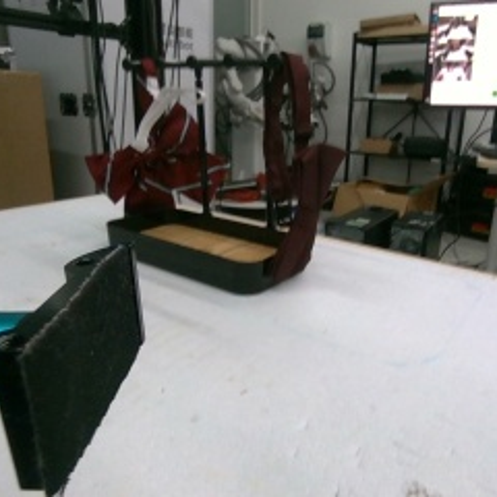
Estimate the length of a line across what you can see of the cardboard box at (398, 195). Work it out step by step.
Real span ≈ 62.5 cm
Edges: (335, 199), (439, 193)
Apparent span = √((439 − 335)² + (199 − 193)²) = 104 px
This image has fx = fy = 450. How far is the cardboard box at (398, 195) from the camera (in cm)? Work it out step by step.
Depth = focal length × real span / apparent span = 450 × 62.5 / 104 = 270.4 cm
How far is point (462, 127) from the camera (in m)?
2.933
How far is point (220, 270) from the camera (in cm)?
37.7
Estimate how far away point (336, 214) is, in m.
2.894
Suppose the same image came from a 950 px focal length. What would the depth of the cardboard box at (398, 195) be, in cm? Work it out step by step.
Depth = focal length × real span / apparent span = 950 × 62.5 / 104 = 570.9 cm
